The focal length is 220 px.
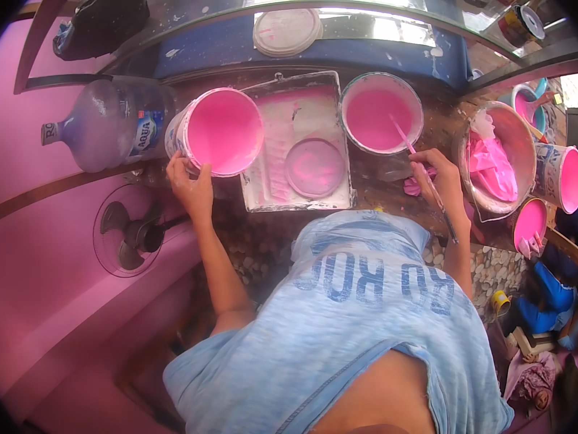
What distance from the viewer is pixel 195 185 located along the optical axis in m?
0.351

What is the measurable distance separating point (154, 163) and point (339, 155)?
654 millimetres

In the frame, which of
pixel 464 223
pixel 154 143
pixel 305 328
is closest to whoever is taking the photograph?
pixel 305 328

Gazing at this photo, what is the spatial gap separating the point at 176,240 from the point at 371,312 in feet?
4.146

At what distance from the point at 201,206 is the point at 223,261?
10.3 cm

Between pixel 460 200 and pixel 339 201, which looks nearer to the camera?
pixel 460 200

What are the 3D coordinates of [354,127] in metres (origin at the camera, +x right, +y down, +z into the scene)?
(0.146, -0.201, 0.453)

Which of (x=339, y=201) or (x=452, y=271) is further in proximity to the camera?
(x=339, y=201)

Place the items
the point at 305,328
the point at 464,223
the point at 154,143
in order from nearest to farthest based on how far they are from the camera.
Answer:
the point at 305,328
the point at 464,223
the point at 154,143

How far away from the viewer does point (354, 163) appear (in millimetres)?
553

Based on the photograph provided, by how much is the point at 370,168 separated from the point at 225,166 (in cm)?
37.5

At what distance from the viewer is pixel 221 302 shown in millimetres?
364

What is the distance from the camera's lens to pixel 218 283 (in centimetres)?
36.3

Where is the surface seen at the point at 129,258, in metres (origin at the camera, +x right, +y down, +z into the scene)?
(-0.818, 0.212, 0.910)

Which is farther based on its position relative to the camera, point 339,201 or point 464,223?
point 339,201

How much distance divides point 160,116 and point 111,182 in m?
0.505

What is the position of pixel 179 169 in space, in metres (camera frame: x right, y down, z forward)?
(-0.192, -0.083, 0.349)

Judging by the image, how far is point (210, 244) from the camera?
0.363 m

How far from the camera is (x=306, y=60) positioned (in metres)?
0.441

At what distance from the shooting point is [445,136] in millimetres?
446

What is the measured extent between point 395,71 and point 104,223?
1.158m

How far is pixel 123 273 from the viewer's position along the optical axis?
34.35 inches

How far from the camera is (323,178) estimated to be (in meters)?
0.539
